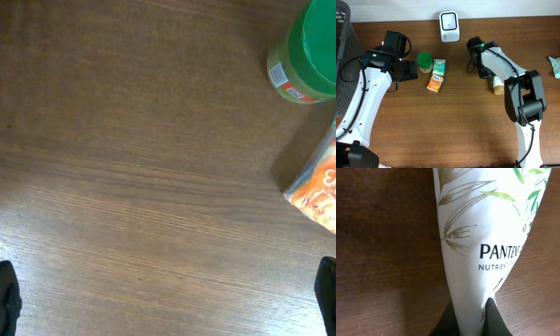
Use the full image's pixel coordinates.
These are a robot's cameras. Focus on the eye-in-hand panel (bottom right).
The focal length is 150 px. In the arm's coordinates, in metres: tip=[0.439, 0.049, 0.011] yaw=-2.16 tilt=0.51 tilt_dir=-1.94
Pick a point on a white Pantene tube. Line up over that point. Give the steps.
White Pantene tube: at (481, 238)
Where the gripper would land: (455, 290)
Offset right in the image ≈ -0.002 m
Offset up in the image ≈ 0.048 m
Image right, in the arm's axes = (cos(yaw), sin(yaw)) = (cos(-2.16), sin(-2.16)) = (-0.556, -0.831)
Image up, in the arm's axes = (-sin(yaw), cos(yaw)) = (0.831, -0.556)
Move = offset right · image right + offset up · image up = -0.002 · (-0.556, -0.831) + 0.048 · (0.831, -0.556) = (0.041, -0.025) m
Goal = tip + move = (0.439, 0.049) + (0.041, -0.025) = (0.480, 0.024) m
Length of the move = √(0.041² + (-0.025)²) = 0.048 m
Lined up before moving (within 0.02 m)? 0.048 ≥ 0.02, so no
